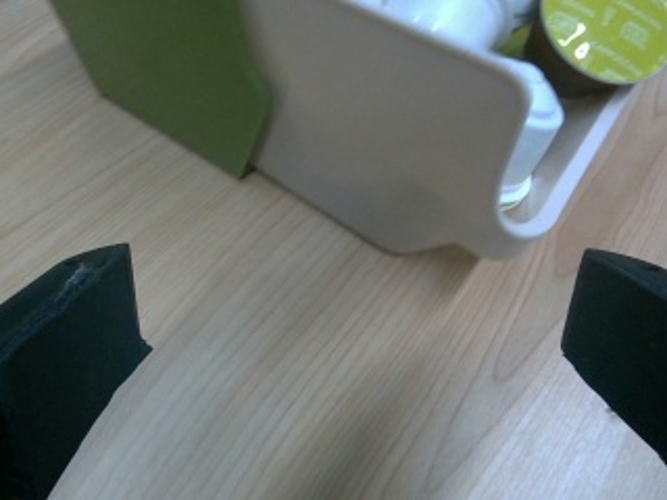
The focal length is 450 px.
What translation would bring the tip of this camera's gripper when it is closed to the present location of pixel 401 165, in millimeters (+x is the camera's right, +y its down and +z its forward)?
(20, -36, 42)

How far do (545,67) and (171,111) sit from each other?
0.167 metres

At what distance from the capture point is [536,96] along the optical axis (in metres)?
0.148

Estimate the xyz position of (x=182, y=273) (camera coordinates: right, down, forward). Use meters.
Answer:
(-0.070, 0.011, 0.204)

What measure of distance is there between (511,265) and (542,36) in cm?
9.4

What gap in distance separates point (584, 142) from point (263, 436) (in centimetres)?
16.1

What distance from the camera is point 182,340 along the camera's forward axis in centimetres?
18.8

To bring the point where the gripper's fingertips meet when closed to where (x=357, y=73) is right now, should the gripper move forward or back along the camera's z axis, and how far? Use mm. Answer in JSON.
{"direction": "forward", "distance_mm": 23}

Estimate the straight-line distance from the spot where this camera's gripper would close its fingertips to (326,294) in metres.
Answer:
0.087

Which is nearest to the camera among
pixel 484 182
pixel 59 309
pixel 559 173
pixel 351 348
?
pixel 59 309

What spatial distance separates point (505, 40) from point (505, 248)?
0.278ft

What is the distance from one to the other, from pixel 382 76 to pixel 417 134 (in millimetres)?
21

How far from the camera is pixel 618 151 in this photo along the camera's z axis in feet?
0.801

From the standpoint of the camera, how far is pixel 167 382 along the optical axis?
0.179 meters

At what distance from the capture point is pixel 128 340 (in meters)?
0.081

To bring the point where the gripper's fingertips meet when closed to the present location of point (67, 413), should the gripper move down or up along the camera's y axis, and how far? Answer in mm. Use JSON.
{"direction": "down", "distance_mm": 17}

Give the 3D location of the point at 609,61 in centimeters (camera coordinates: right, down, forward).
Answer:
(10.0, -6.8, 16.9)

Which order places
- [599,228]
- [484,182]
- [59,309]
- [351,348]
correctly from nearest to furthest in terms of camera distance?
[59,309]
[484,182]
[351,348]
[599,228]

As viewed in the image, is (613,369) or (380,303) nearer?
(613,369)

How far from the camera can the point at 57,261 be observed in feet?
0.682

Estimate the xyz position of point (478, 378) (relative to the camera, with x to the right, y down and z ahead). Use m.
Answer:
(0.057, 0.051, 0.182)

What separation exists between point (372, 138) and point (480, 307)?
9.0 centimetres

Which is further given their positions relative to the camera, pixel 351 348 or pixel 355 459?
pixel 351 348

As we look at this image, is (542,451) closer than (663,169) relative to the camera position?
Yes

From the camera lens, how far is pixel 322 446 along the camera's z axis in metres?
0.168

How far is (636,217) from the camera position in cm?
22.2

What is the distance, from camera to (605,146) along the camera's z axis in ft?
0.805
